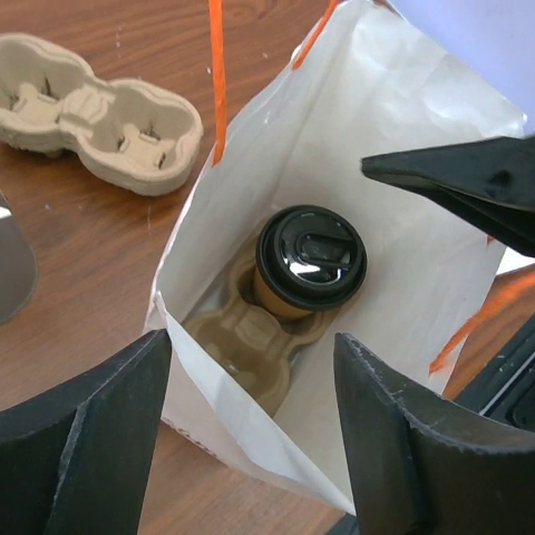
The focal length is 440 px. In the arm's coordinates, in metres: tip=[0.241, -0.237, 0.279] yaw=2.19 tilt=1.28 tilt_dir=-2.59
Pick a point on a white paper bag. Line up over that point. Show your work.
White paper bag: pixel (375, 89)
Spot straight below the gripper: (191, 420)
Offset right in the image ≈ 0.081 m
Offset up in the image ≈ 0.173 m
Image right, in the arm's axes = (cos(yaw), sin(yaw)) = (cos(2.19), sin(2.19)) = (-0.580, 0.814)
Image up, in the arm's axes = (-sin(yaw), cos(yaw)) = (-0.814, -0.580)
Move = offset right * image right + offset up * image up = 0.081 * (-0.580, 0.814) + 0.173 * (-0.814, -0.580) = (-0.188, -0.034) m
Goal = tip + move = (0.241, -0.237) + (-0.188, -0.034) = (0.053, -0.271) m
Distance to move = sqrt((-0.188)^2 + (-0.034)^2) = 0.191 m
Already lined up (within 0.02 m)? 0.191 >= 0.02, so no
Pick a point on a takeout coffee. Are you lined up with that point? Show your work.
Takeout coffee: pixel (310, 255)
Spot straight below the gripper: (191, 420)
Offset right in the image ≈ 0.072 m
Offset up in the image ≈ 0.110 m
Image right, in the arm's axes = (cos(yaw), sin(yaw)) = (cos(2.19), sin(2.19)) = (-0.580, 0.814)
Image up, in the arm's axes = (-sin(yaw), cos(yaw)) = (-0.814, -0.580)
Move = offset right * image right + offset up * image up = 0.072 * (-0.580, 0.814) + 0.110 * (-0.814, -0.580) = (-0.131, -0.005) m
Goal = tip + move = (0.241, -0.237) + (-0.131, -0.005) = (0.110, -0.242) m
Distance to move = sqrt((-0.131)^2 + (-0.005)^2) = 0.131 m
Lined up (within 0.02 m)? 0.131 >= 0.02, so no
